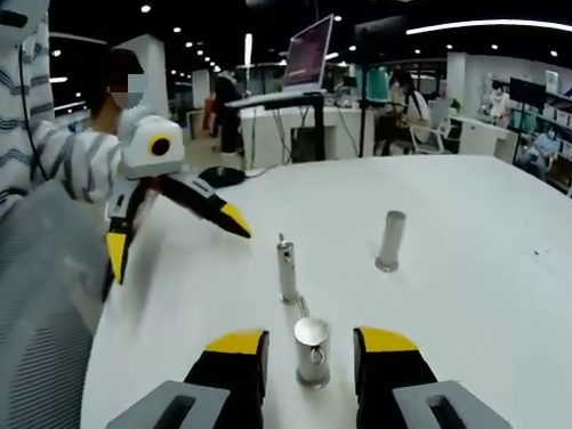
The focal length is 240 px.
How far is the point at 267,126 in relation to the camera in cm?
157.8

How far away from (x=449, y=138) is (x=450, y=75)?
2770 millimetres

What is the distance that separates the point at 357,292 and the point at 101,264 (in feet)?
1.060

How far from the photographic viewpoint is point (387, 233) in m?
0.227

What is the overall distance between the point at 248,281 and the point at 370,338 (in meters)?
0.176

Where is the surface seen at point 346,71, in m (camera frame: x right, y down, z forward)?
(1.247, -3.119, 4.482)

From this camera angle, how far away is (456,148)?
2.772 m

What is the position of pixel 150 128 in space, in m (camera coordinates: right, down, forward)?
(-0.147, -0.093, 0.221)

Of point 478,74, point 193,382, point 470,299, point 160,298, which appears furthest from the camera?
point 478,74

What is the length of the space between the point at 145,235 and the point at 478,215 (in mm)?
564

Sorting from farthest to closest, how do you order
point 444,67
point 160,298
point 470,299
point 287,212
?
point 444,67
point 287,212
point 160,298
point 470,299

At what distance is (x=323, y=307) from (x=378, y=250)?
109 mm

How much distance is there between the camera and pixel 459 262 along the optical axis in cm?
23.4

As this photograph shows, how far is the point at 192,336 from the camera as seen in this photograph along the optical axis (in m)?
0.185

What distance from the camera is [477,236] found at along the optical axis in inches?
10.82

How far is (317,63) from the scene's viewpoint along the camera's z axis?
0.588 metres

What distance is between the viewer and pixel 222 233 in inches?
13.16

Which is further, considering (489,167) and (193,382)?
(489,167)

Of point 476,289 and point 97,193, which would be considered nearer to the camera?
point 476,289

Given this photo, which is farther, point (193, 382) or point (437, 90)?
point (437, 90)

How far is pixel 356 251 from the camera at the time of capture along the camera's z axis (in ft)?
0.909

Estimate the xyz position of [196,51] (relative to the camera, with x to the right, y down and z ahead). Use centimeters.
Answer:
(-215.6, -381.8, 449.3)

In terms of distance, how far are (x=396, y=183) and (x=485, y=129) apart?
3156 millimetres
